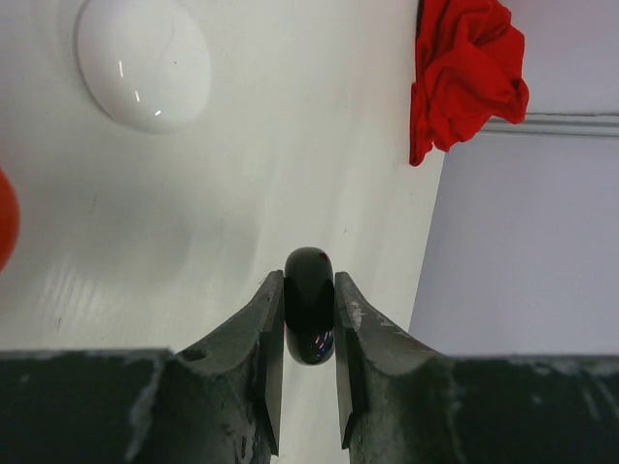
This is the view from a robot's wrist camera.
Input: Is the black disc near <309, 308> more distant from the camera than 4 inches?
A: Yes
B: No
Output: A
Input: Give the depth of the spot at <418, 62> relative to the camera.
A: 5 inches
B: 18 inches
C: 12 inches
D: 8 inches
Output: B
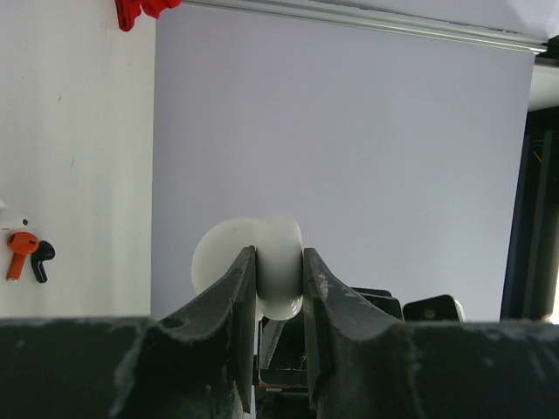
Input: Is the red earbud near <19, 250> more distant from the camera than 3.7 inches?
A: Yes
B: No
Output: A
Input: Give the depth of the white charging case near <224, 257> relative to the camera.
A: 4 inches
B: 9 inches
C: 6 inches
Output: C
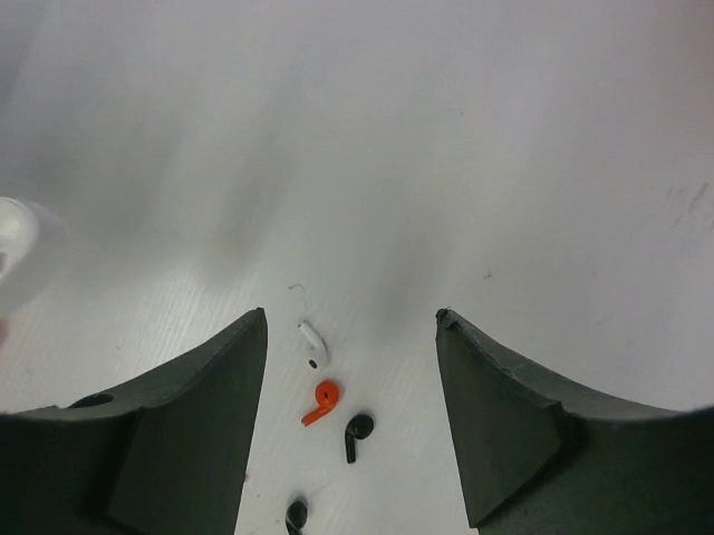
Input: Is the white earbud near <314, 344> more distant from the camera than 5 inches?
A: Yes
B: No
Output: A
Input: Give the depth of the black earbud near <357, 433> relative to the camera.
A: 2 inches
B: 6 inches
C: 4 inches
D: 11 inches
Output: D
